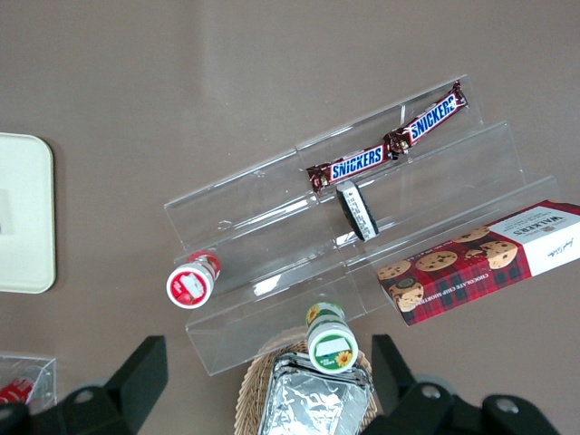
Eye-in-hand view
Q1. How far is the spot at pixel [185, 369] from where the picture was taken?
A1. about 61.9 centimetres

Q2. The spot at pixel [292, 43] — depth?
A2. about 54.3 centimetres

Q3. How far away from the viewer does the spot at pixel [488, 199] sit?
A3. about 57.0 centimetres

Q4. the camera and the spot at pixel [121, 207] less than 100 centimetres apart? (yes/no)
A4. yes

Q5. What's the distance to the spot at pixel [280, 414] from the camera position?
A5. about 55.0 centimetres

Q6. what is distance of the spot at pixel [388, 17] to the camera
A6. about 54.0 centimetres

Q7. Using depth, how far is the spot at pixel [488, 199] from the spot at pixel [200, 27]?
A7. about 51.5 centimetres

